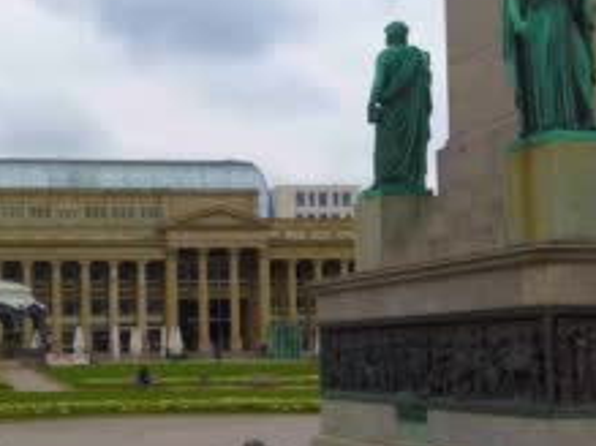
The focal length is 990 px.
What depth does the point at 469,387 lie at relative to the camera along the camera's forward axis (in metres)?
10.3

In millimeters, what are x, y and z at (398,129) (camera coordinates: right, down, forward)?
(1299, -1217, 13358)

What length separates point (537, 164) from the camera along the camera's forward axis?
9.76 metres

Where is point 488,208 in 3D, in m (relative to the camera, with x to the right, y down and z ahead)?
(2.10, -0.15, 11.36)

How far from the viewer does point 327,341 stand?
13.7m

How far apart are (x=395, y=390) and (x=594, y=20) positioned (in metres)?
4.61

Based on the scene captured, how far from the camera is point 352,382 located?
42.4ft

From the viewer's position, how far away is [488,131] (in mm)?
12021

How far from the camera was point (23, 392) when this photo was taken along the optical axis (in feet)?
152

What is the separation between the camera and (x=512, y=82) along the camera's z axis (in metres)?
10.8

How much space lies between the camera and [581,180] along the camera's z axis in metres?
9.73

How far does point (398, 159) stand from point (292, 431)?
755 inches

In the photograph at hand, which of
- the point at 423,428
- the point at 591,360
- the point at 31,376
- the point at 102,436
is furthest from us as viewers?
the point at 31,376

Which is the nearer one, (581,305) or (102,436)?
(581,305)

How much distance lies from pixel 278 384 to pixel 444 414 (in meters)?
41.5

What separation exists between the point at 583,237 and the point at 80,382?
48.9 meters

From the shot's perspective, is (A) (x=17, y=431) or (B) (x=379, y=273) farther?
(A) (x=17, y=431)

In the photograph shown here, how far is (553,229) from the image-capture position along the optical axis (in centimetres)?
962

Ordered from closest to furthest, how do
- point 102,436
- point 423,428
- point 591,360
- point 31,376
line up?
point 591,360
point 423,428
point 102,436
point 31,376

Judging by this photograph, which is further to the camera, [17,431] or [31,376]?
[31,376]

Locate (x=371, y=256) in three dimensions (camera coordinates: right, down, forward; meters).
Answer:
(0.96, 0.47, 13.34)

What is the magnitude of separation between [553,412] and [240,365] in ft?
206

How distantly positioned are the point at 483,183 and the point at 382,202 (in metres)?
1.90
